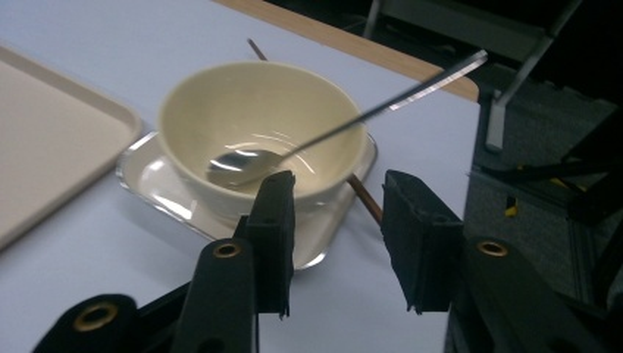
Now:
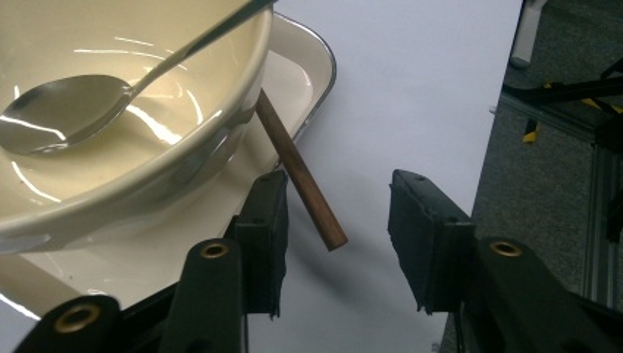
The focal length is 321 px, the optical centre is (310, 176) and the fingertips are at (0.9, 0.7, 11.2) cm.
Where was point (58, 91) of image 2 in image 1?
[240, 154]
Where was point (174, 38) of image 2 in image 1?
[301, 136]
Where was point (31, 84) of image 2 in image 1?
[231, 148]
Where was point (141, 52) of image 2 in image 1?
[283, 140]
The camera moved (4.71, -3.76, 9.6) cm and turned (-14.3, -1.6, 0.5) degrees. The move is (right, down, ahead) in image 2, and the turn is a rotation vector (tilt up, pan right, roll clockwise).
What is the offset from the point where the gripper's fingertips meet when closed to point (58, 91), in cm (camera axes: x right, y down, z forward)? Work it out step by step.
Same point in image 1: (240, 154)
Lens distortion: small
Corrected for the turn = (240, 154) rotated by (14.3, 1.6, -0.5) degrees = (246, 71)
Shift in x = 246 - 58 = 188 px
Pixels from centre = 246 - 310 = -64 px
Depth = (focal length * move right - pixels from centre * move ahead) / shift = (321 * 4.71 - (-64) * 9.6) / 188 = (1511.91 - (-614.4)) / 188 = 2126.31 / 188 = 11.3 cm
Right of the camera = (x - centre x) * depth / focal length = (58 - 310) * 11.3 / 321 = -8.9 cm
Down from the camera = (y - centre y) * depth / focal length = (91 - 176) * 11.3 / 321 = -3.0 cm
From the fingertips = (right, down, depth) - fingertips = (-8.9, -3.0, 11.3) - (0.9, 0.7, 11.2) = (-9.8, -3.7, 0.1) cm
Between the fingers? no
